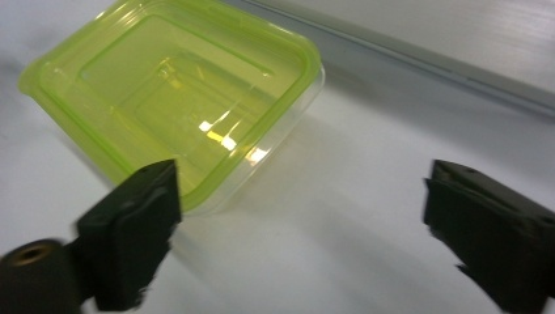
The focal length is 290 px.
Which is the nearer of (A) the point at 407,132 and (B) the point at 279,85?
(A) the point at 407,132

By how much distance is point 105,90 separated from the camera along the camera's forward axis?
225 mm

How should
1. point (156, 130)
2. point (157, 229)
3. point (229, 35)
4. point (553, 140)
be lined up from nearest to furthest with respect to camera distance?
point (157, 229)
point (553, 140)
point (156, 130)
point (229, 35)

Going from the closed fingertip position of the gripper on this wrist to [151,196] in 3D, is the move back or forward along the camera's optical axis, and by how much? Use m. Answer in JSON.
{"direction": "back", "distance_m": 0.041}

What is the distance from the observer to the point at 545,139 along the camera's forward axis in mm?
153

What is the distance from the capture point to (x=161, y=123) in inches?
7.92

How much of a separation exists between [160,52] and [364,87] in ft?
0.55

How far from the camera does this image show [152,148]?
19.3cm

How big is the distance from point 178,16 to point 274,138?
0.16 m

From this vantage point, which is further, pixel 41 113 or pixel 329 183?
pixel 41 113

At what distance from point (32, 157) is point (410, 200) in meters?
0.26

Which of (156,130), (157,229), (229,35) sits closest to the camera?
(157,229)

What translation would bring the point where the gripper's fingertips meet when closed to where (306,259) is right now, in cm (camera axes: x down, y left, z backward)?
(4.6, -0.7, -3.3)

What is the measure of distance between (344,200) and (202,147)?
0.10m

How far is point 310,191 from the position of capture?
0.16m

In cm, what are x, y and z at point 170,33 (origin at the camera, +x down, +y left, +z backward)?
(-10.6, 9.1, -24.4)

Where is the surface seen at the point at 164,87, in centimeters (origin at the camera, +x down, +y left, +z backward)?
(-5.3, 8.6, -21.7)

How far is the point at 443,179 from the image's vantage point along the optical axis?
3.23 inches

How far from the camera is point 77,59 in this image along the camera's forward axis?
238mm

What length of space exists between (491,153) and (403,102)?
5.5cm

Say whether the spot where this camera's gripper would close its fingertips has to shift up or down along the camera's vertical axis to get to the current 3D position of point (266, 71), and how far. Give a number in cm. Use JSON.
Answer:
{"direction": "up", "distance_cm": 6.9}

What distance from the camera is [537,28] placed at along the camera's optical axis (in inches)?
6.57

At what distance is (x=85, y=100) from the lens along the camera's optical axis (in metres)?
0.22

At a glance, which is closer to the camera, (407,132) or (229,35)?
(407,132)

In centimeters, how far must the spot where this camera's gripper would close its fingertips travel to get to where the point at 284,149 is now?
6.4

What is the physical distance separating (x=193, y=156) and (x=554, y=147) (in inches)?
8.05

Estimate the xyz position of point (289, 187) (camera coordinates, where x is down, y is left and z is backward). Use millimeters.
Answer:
(18, -7, -164)
